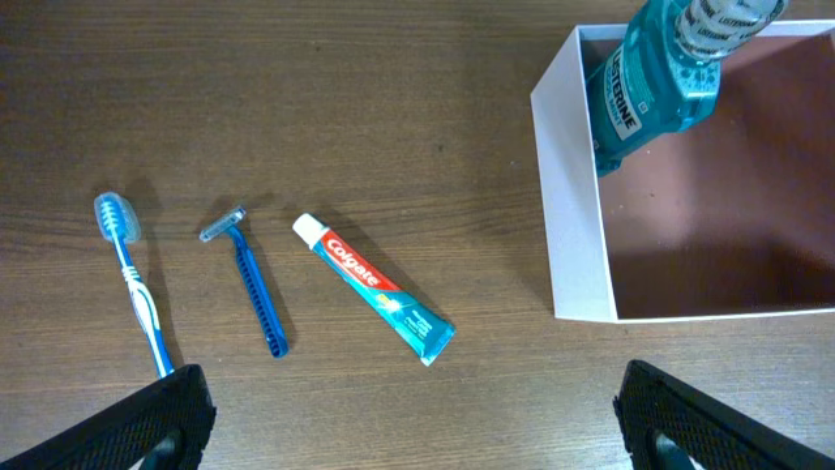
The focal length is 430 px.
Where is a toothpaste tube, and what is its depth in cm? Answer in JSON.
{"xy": [422, 328], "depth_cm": 31.5}
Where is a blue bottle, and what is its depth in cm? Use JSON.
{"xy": [654, 85], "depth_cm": 23.5}
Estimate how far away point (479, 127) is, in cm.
35.5
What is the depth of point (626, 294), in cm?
33.7
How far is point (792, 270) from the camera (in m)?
0.331
